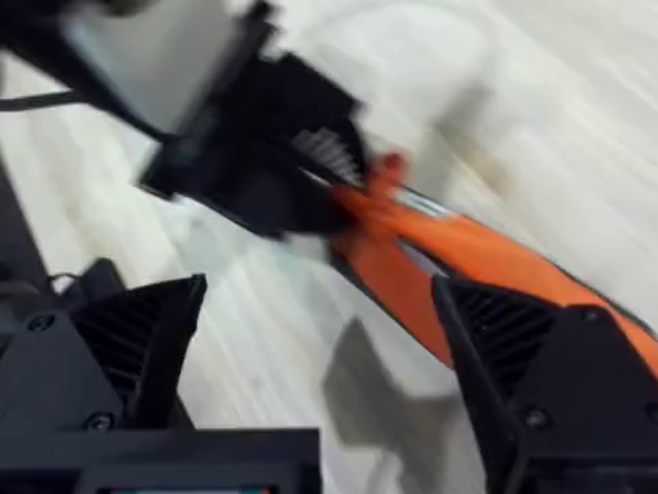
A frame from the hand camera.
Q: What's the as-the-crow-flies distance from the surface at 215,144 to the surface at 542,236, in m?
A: Looks like 0.223 m.
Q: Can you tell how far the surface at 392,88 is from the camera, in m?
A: About 0.394 m.
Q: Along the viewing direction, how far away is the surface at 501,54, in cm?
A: 36.8 cm from the camera.
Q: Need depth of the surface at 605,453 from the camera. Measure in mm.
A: The camera is 100 mm from the surface at 605,453.
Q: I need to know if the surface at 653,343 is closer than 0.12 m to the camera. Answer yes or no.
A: No.
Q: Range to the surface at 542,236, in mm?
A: Close to 333 mm.
